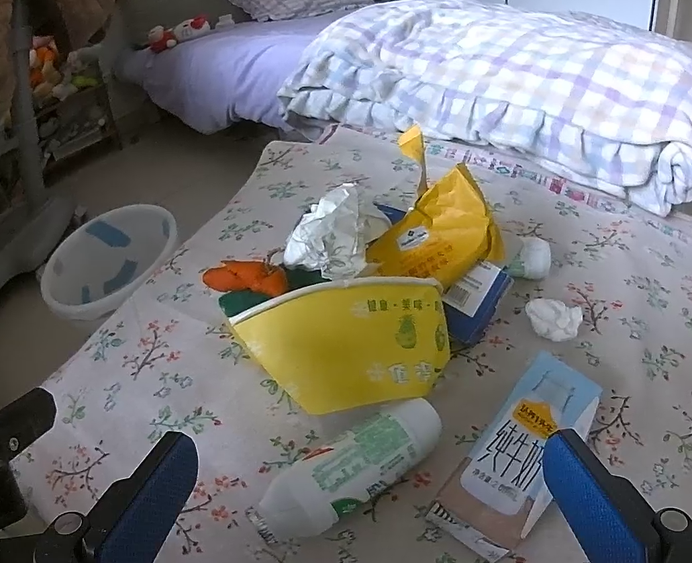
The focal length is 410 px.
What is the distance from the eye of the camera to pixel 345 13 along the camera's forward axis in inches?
60.22

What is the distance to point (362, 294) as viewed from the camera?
232mm

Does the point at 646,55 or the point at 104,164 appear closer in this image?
the point at 646,55

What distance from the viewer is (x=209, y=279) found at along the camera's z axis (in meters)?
0.299

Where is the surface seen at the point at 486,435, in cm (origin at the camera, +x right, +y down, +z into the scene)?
(7.2, 7.8, 19.3)

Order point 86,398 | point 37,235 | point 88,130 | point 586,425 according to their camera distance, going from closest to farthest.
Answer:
point 586,425, point 86,398, point 37,235, point 88,130

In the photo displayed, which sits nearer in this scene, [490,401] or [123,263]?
[490,401]

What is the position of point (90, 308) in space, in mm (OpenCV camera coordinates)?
(-262, 22, 364)

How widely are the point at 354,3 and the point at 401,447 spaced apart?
6.912 feet

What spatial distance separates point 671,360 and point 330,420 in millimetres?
269

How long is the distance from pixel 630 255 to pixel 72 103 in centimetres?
200.3

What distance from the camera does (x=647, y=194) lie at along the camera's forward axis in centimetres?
37.4

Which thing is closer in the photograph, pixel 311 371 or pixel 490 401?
pixel 311 371

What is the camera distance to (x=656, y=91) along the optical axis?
317 millimetres

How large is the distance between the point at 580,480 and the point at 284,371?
17.4 cm

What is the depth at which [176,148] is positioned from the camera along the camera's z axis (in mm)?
1453

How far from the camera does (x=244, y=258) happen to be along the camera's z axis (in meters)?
0.375

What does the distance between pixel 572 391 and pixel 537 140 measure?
1.033ft

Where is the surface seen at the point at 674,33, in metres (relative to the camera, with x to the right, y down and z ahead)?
(2.014, -1.651, 1.630)

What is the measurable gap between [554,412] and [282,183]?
1.256 feet

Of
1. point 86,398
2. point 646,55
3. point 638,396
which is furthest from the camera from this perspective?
point 646,55

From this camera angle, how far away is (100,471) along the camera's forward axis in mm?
220

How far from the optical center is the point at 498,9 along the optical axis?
613 millimetres
